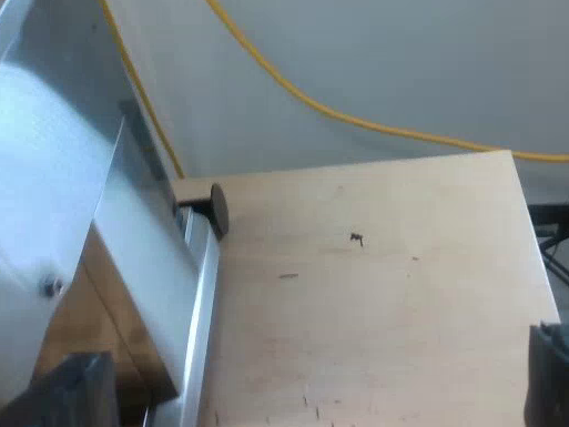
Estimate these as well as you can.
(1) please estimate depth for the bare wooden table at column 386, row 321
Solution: 56.2 centimetres.
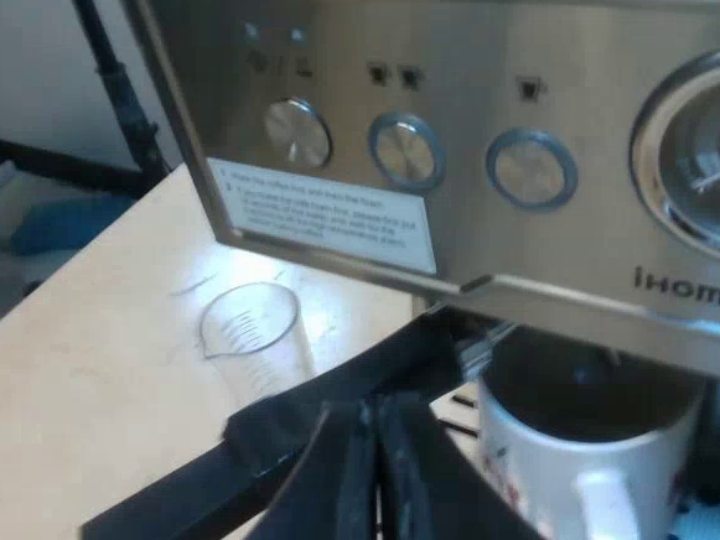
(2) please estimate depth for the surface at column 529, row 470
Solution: 26.9 centimetres.
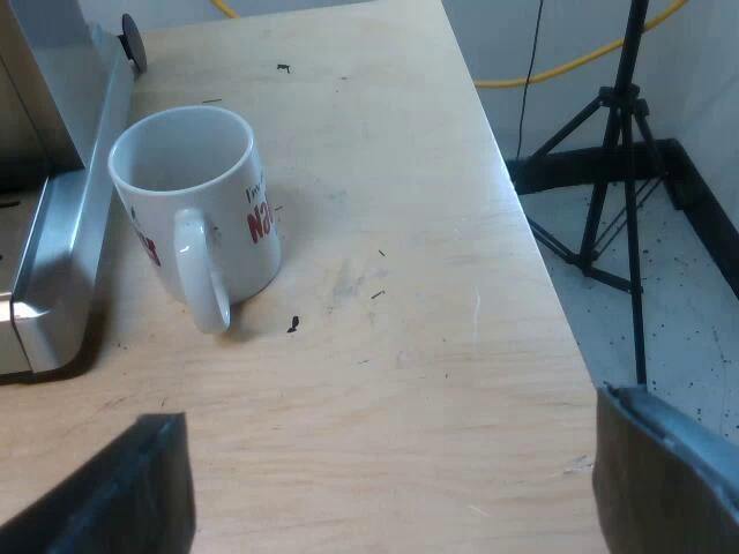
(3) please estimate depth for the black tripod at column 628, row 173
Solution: 126.4 centimetres.
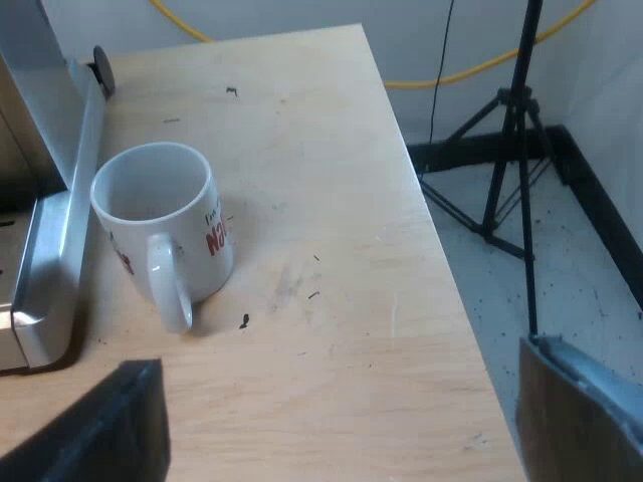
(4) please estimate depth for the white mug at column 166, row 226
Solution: 40.3 centimetres.
